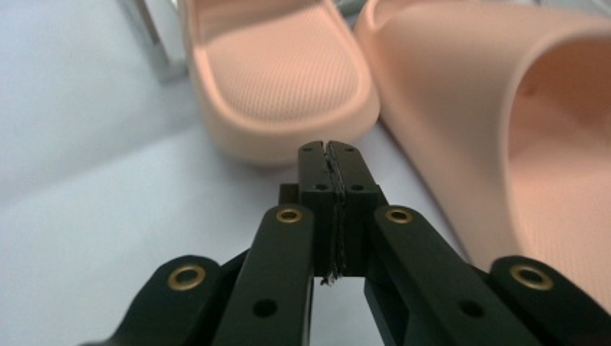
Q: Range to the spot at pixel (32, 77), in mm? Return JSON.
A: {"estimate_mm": 201}
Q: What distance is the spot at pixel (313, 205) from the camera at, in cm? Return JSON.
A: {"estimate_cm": 7.8}
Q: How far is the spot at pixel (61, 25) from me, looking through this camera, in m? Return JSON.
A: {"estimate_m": 0.228}
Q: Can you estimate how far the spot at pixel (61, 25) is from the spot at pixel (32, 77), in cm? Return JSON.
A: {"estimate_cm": 5.3}
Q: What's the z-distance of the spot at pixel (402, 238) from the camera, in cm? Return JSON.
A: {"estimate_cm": 6.4}
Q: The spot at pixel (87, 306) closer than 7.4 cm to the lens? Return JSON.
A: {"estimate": false}
